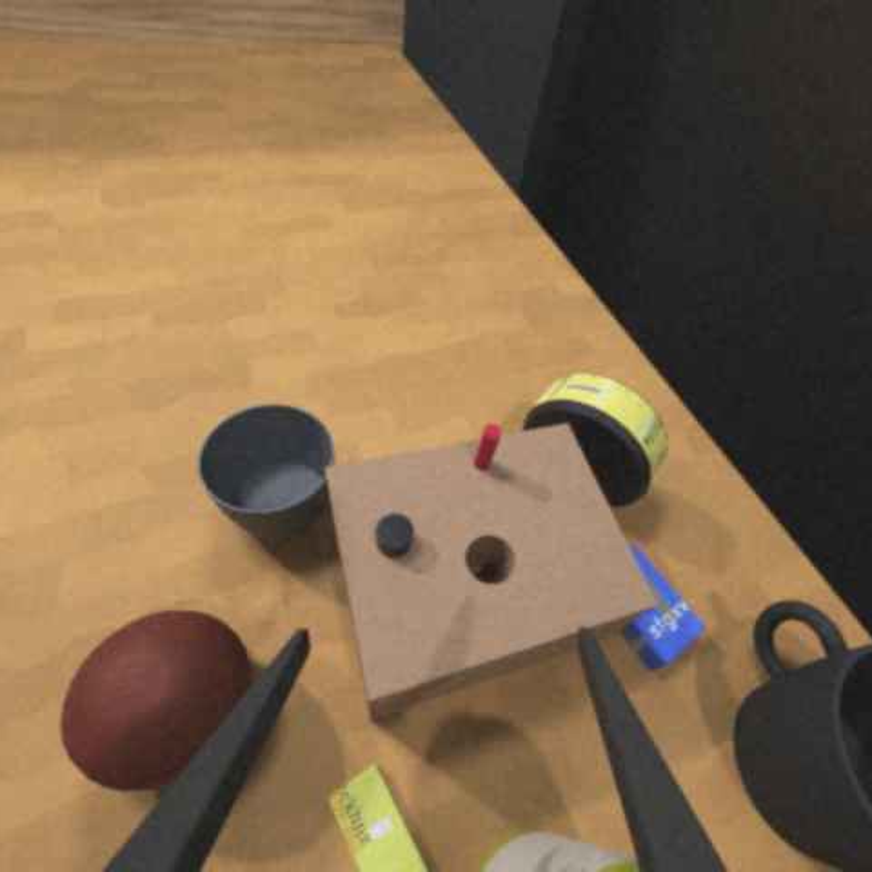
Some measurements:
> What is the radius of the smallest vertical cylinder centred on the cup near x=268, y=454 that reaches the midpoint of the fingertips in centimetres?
14
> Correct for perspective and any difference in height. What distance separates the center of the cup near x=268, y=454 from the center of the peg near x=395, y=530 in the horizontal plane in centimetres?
9
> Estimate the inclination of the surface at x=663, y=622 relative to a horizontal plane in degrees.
0
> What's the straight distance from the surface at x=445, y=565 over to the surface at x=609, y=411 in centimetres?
12
